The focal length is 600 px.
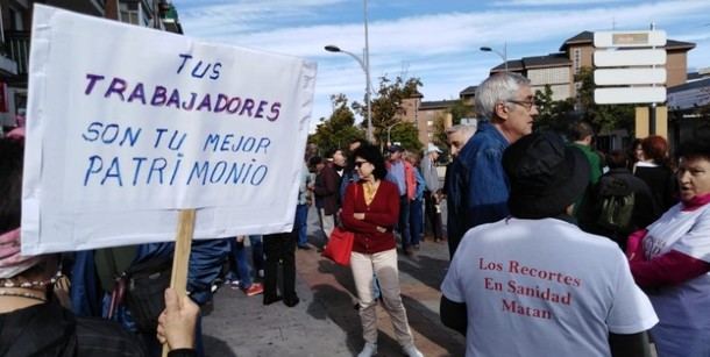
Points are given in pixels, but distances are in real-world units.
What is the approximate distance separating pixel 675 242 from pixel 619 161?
17.1 feet

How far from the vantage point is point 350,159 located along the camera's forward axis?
20.5 feet

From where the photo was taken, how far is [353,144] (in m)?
8.18

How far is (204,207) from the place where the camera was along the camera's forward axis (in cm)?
195

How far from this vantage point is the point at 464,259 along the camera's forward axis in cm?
211

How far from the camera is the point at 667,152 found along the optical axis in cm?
560

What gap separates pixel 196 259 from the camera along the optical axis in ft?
11.0

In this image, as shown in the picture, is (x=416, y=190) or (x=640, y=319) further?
(x=416, y=190)

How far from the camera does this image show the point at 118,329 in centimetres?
161

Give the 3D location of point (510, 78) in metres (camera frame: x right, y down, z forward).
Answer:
(0.78, -0.50, 3.03)

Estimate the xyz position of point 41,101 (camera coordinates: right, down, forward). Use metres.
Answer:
(-0.78, -0.19, 1.49)

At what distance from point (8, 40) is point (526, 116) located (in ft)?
49.4

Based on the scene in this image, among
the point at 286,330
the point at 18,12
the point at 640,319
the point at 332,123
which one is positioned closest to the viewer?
the point at 640,319

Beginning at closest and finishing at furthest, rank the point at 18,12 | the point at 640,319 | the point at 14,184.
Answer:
the point at 14,184 → the point at 640,319 → the point at 18,12

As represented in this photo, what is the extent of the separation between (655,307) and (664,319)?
0.06 meters

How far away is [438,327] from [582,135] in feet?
7.27

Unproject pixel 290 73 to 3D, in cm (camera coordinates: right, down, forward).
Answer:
(-22, -36, 207)

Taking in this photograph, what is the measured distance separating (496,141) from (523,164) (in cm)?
95

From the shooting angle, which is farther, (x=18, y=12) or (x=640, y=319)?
(x=18, y=12)

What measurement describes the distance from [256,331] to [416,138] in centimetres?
5563

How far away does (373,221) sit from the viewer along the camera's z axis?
16.6 ft

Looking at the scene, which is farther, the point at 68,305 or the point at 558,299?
the point at 68,305

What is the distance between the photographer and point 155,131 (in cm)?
179
